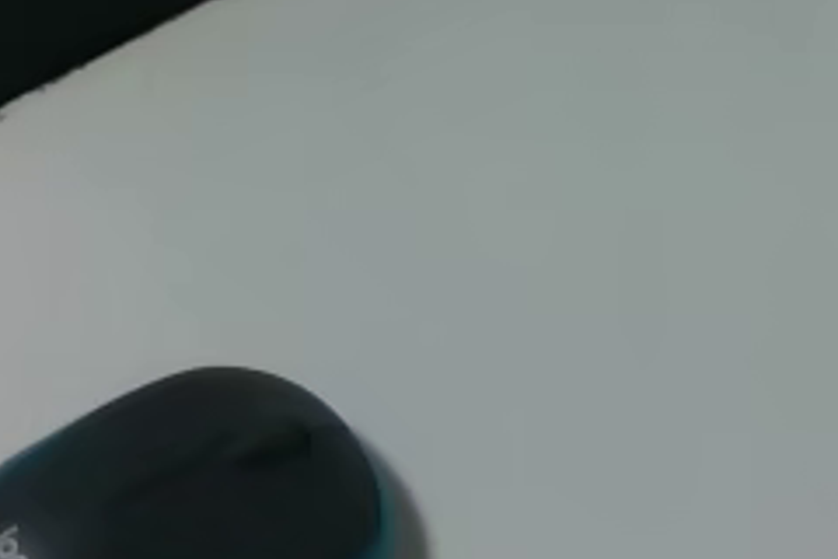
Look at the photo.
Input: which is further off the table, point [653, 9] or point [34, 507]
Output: Point [34, 507].
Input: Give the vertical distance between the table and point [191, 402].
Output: 2.9cm.
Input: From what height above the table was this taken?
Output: 36.5cm.
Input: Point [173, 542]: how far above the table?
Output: 3.5cm.
